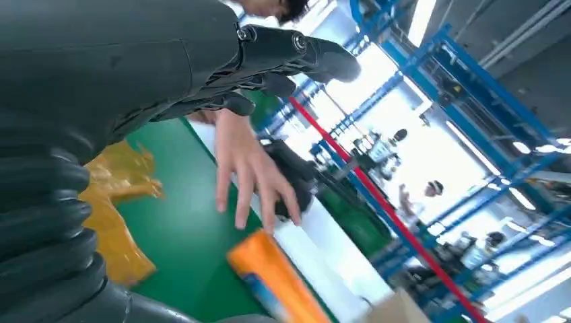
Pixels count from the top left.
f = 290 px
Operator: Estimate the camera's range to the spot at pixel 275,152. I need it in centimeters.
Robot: 75 cm.
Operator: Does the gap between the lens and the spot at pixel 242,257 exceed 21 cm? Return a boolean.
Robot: True
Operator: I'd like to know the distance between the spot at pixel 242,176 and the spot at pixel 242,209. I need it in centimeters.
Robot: 6 cm.
